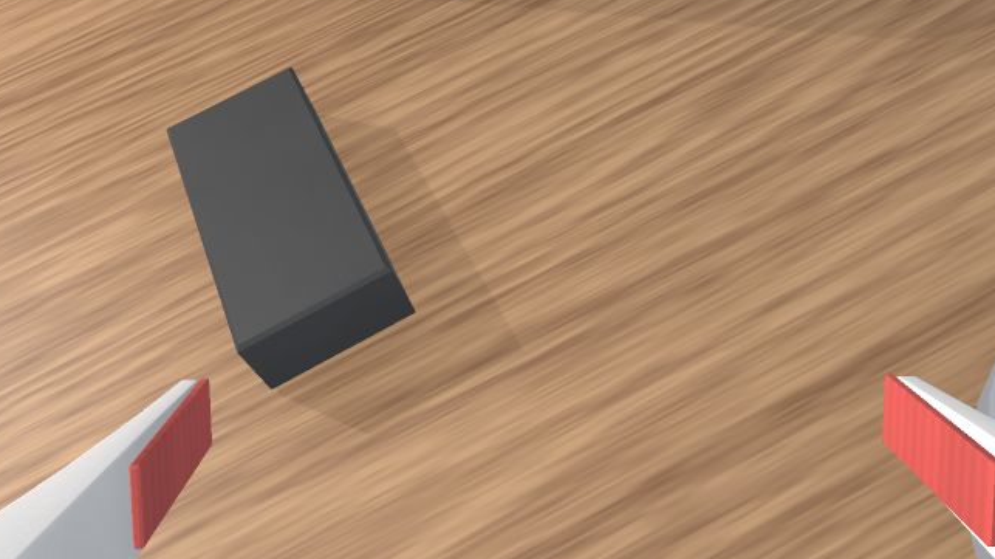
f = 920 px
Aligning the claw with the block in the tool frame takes 59 mm to the left and 12 mm up.
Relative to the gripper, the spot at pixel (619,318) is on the right.
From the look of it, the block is 231 mm from the camera.
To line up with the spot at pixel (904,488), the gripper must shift right.
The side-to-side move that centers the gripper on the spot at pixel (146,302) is 103 mm to the left.
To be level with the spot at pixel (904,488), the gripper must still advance 31 mm.
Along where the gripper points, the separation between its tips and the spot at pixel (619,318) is 71 mm.
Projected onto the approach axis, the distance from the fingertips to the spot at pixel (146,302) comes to 105 mm.
